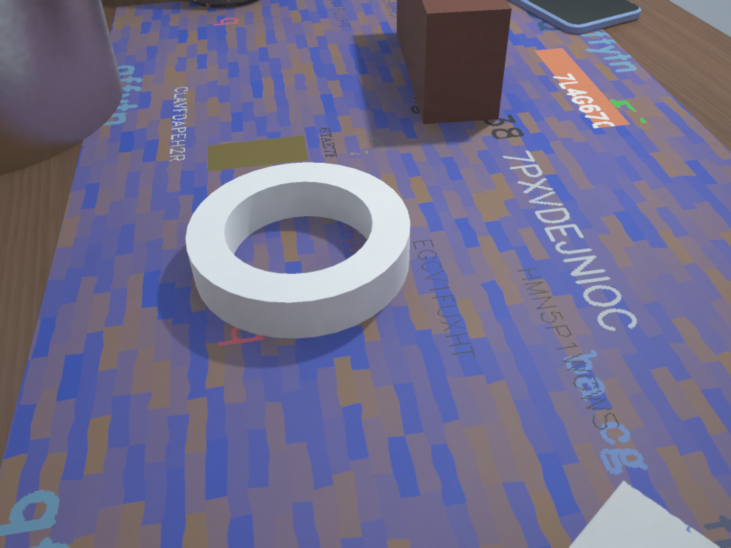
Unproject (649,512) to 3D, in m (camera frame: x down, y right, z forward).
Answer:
(0.079, 0.094, 0.229)

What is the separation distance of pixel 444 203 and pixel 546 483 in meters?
0.185

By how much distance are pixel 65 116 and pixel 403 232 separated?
0.249 metres

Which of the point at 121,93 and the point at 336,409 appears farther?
the point at 121,93

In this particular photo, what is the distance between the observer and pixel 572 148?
445 millimetres

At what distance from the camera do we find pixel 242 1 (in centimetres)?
62.8

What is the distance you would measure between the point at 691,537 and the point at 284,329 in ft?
0.608

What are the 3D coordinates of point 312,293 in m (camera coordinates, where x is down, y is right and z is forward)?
(0.009, -0.024, 0.317)

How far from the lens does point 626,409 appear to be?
0.965ft

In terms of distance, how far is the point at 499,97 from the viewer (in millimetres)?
464

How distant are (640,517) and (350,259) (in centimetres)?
16.8

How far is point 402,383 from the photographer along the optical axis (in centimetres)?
30.8

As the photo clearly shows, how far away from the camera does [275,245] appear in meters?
0.380

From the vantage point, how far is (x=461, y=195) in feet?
1.346

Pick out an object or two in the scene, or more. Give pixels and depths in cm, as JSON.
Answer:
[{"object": "block", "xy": [454, 56], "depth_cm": 44.1}]

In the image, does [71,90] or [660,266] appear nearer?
[660,266]

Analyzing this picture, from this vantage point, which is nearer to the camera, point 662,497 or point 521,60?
point 662,497

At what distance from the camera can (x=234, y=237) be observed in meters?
0.373
